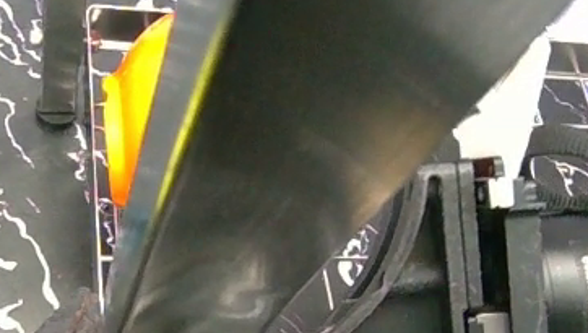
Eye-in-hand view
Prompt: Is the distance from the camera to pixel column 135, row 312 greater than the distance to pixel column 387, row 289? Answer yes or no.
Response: No

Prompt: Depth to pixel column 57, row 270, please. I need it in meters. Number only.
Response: 0.337

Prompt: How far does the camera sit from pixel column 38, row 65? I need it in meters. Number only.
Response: 0.392

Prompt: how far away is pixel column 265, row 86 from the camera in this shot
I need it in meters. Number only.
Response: 0.063

